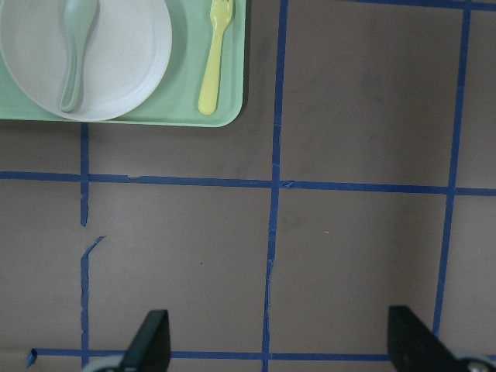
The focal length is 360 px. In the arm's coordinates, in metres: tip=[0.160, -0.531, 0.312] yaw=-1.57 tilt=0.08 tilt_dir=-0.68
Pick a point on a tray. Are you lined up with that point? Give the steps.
Tray: pixel (173, 104)
Going straight down, the gripper lands at: (249, 220)
Error right in the image ≈ -0.093 m
Error up in the image ≈ 0.151 m
Image right, in the arm's axes = (cos(yaw), sin(yaw)) = (cos(-1.57), sin(-1.57)) = (0.001, -1.000)
Image up, in the arm's axes = (-sin(yaw), cos(yaw)) = (1.000, 0.001)
Move = error right × image right + error up × image up = -0.093 × (0.001, -1.000) + 0.151 × (1.000, 0.001) = (0.151, 0.093) m
New position = tip + move = (0.160, -0.531) + (0.151, 0.093) = (0.311, -0.438) m
Length of the move = √(0.151² + 0.093²) = 0.177 m
Lined up (within 0.02 m)? 0.177 ≥ 0.02, so no
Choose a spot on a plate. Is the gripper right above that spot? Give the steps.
Plate: pixel (129, 42)
Going straight down, the gripper lands at: (249, 220)
Error right in the image ≈ -0.143 m
Error up in the image ≈ 0.226 m
Image right, in the arm's axes = (cos(yaw), sin(yaw)) = (cos(-1.57), sin(-1.57)) = (0.001, -1.000)
Image up, in the arm's axes = (-sin(yaw), cos(yaw)) = (1.000, 0.001)
Move = error right × image right + error up × image up = -0.143 × (0.001, -1.000) + 0.226 × (1.000, 0.001) = (0.226, 0.143) m
New position = tip + move = (0.160, -0.531) + (0.226, 0.143) = (0.386, -0.388) m
Length of the move = √(0.226² + 0.143²) = 0.267 m
Lined up (within 0.02 m)? 0.267 ≥ 0.02, so no
